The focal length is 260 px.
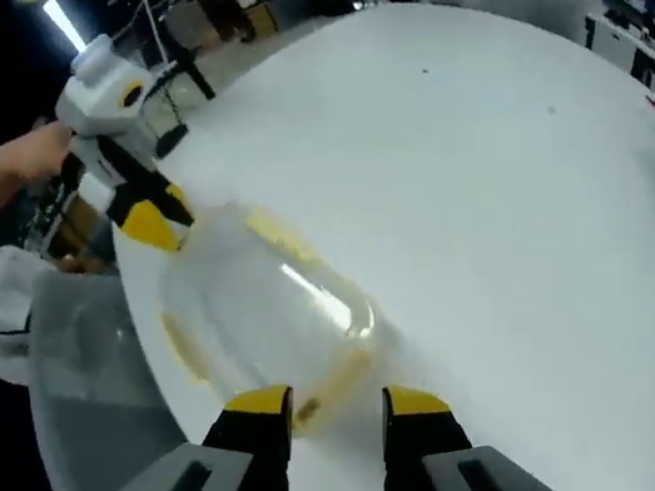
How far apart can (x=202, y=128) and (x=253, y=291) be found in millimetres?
445

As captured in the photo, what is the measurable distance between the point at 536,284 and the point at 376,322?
14.3 cm

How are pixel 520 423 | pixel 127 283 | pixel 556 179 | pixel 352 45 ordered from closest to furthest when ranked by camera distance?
1. pixel 520 423
2. pixel 556 179
3. pixel 127 283
4. pixel 352 45

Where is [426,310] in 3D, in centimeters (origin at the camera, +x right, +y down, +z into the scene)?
(7.8, 5.0, 19.5)

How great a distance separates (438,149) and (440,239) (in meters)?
0.116

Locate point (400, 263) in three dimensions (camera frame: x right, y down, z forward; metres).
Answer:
(0.062, 0.015, 0.220)

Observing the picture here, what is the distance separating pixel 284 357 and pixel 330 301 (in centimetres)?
6.4

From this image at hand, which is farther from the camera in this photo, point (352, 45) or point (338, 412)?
point (352, 45)

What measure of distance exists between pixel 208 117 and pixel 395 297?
1.881ft

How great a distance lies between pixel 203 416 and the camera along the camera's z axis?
206mm

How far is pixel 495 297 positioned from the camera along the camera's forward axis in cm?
17.9

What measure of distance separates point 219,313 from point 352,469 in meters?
0.197

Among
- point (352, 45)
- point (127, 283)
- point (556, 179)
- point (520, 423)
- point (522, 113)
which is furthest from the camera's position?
point (352, 45)

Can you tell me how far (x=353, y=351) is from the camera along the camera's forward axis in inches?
7.77

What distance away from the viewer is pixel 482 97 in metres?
0.291

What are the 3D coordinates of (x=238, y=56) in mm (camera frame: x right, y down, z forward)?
(-1272, -2706, 2927)

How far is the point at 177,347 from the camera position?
10.02 inches

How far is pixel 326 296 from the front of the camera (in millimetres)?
228

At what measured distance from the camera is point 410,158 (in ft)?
0.890

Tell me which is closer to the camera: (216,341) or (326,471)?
(326,471)

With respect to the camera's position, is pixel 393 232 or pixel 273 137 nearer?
pixel 393 232

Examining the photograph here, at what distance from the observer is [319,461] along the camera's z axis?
16.0 centimetres

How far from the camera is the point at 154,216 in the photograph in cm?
17.1
